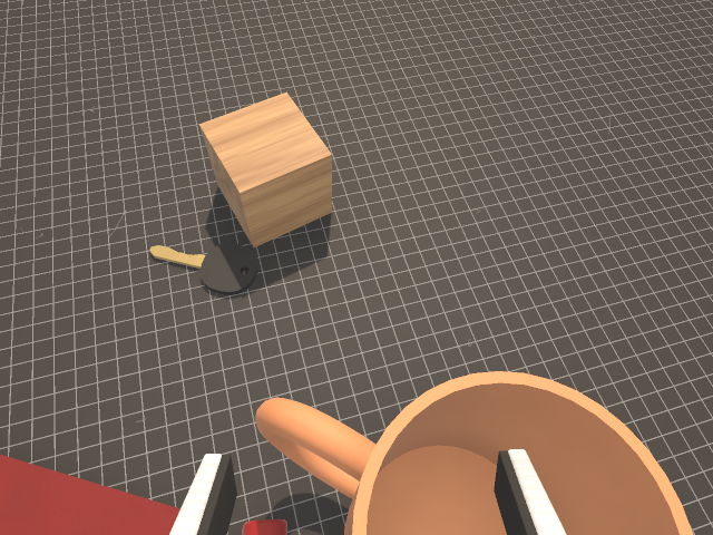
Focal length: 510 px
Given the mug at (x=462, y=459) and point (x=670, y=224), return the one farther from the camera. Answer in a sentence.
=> Between point (x=670, y=224) and the mug at (x=462, y=459), the one that lies farther from the camera is point (x=670, y=224).
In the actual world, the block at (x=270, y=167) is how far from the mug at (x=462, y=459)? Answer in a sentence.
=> The 3D distance between the block at (x=270, y=167) and the mug at (x=462, y=459) comes to 14.0 cm.
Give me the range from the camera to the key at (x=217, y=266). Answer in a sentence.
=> In camera coordinates, the key at (x=217, y=266) has a depth of 23.4 cm.
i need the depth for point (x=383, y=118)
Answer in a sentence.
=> The distance from the camera to point (x=383, y=118) comes out to 28.8 cm.
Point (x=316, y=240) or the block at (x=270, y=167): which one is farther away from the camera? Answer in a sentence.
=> In terms of distance to the camera, between point (x=316, y=240) and the block at (x=270, y=167) the larger belongs to point (x=316, y=240).
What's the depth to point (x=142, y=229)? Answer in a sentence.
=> Along the camera's viewing axis, point (x=142, y=229) is 24.6 cm out.
